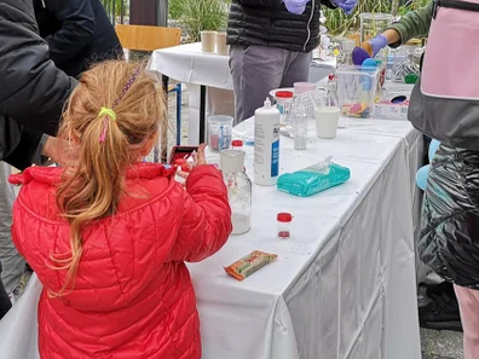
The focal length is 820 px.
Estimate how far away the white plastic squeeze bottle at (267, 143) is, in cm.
235.4
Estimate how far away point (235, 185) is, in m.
2.092
